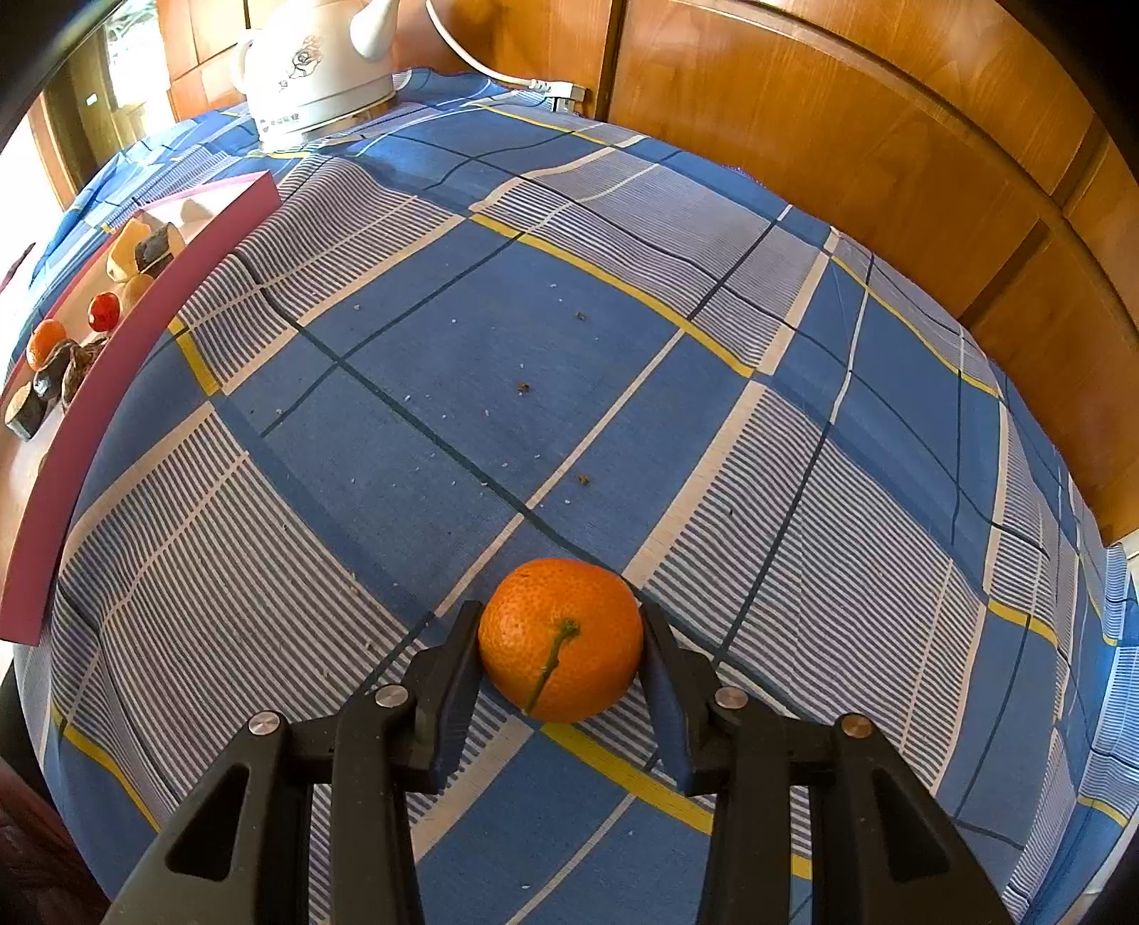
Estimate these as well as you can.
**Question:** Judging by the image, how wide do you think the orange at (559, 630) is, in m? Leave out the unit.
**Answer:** 0.039

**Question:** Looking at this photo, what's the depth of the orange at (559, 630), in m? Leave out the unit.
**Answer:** 0.092

